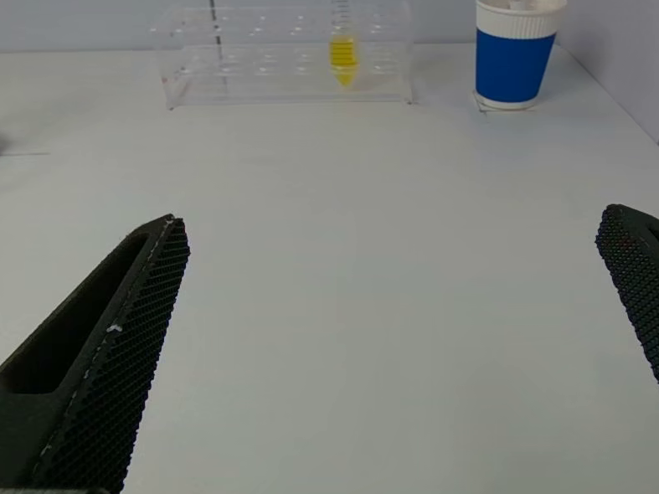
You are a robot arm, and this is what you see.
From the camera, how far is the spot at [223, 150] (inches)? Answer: 18.0 inches
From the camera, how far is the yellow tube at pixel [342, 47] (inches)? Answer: 19.7 inches
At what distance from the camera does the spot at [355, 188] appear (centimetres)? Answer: 40.3 centimetres
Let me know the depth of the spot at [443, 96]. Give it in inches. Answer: 20.7 inches
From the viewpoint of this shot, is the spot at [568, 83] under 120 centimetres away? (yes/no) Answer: yes
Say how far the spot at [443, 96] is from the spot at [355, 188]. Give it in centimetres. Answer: 18.5 centimetres
